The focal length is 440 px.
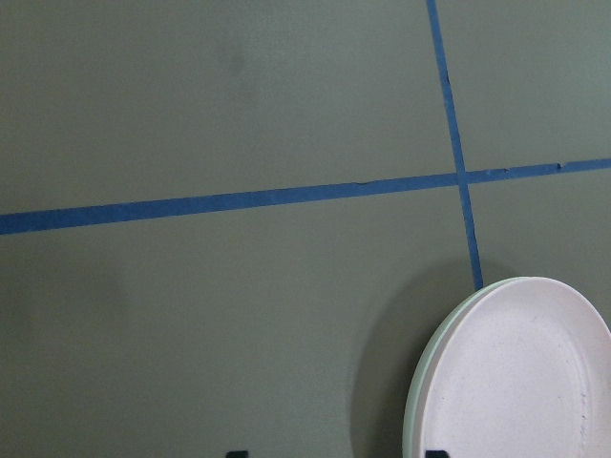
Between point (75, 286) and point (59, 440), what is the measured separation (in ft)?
0.253

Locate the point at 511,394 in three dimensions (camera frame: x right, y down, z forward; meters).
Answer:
(0.158, 0.125, 0.341)

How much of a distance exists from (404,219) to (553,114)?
0.676ft

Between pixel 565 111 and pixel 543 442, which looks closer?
pixel 543 442

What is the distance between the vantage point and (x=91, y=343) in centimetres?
23.2

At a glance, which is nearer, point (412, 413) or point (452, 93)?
point (412, 413)

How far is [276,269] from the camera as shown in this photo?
0.281m

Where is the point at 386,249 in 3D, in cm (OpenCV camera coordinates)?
(5.8, 1.3, 31.9)

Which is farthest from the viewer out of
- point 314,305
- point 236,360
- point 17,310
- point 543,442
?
point 543,442

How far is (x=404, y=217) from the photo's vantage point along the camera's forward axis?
32.8 centimetres

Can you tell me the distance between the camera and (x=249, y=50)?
28.4cm

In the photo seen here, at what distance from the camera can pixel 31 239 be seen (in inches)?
8.82

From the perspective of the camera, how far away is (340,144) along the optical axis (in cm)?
30.9

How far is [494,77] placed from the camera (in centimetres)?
38.2

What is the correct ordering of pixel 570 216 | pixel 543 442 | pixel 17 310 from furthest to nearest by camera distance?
pixel 570 216 > pixel 543 442 > pixel 17 310

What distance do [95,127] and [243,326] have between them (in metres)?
0.140

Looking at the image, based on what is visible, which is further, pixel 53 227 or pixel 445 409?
pixel 445 409

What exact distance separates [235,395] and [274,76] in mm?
202

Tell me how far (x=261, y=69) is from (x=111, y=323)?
17.9 centimetres

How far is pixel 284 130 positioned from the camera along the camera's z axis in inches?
11.45

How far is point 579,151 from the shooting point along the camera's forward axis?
0.426 meters

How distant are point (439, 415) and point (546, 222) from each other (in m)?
0.203

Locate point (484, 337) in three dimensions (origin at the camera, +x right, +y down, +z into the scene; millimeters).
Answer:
(133, 79, 331)
